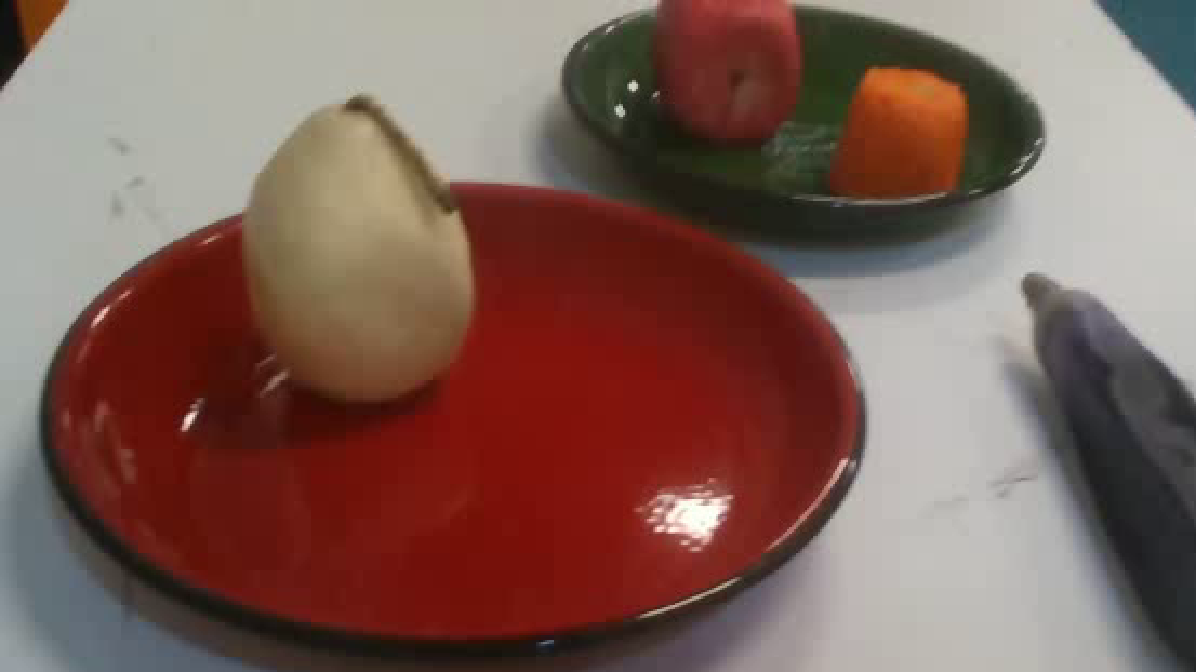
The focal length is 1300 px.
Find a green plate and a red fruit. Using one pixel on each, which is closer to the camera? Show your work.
Green plate: at (758, 193), depth ~ 52.6 cm
Red fruit: at (727, 55), depth ~ 59.6 cm
Depths: 52.6 < 59.6
Closer: green plate
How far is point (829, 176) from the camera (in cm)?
59.7
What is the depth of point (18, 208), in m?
0.51
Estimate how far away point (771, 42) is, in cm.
59.7
